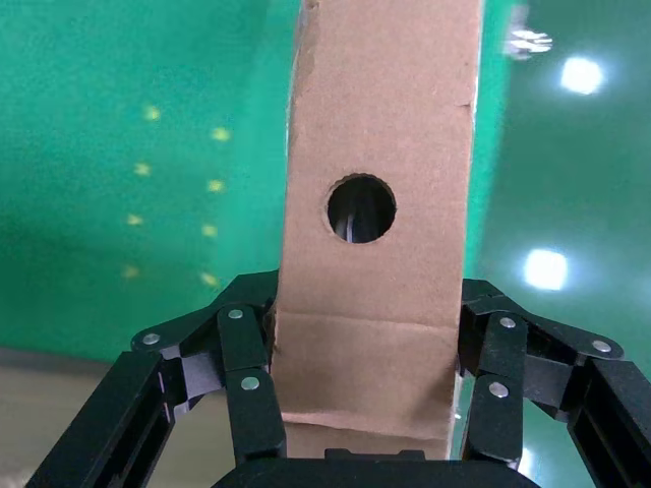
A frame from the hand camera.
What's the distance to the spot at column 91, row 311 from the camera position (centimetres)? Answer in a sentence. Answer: Measured from the camera, the spot at column 91, row 311 is 46.1 cm away.
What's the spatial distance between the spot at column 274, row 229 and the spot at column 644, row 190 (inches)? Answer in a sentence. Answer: A string stretched from the spot at column 274, row 229 to the spot at column 644, row 190 would measure 22.0 in.
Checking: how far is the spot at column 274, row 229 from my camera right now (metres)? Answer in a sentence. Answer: The spot at column 274, row 229 is at a depth of 0.517 m.
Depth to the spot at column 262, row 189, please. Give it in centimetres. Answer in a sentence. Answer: The spot at column 262, row 189 sits 51.7 cm from the camera.
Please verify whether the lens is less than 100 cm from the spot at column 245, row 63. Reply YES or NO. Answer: YES
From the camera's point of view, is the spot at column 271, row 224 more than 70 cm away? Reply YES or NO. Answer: NO
